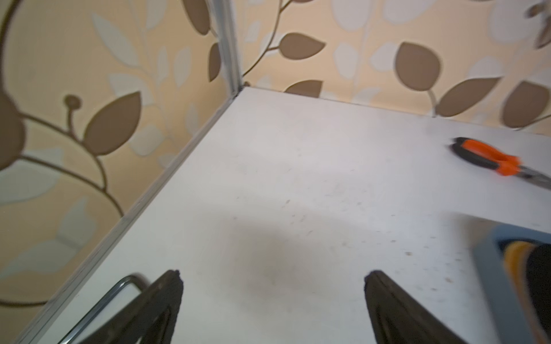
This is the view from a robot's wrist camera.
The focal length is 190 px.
Q1. Relative to the gripper, how far over to the left or right is the blue-grey storage box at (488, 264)?
(A) right by 248 millimeters
(B) left by 248 millimeters
A1. (A) right by 248 millimeters

Q2. Please estimate how far the blue-grey storage box lies ahead of the gripper tips along its pointing axis.
(A) 419 millimeters
(B) 193 millimeters
(C) 89 millimeters
(D) 41 millimeters
A2. (C) 89 millimeters

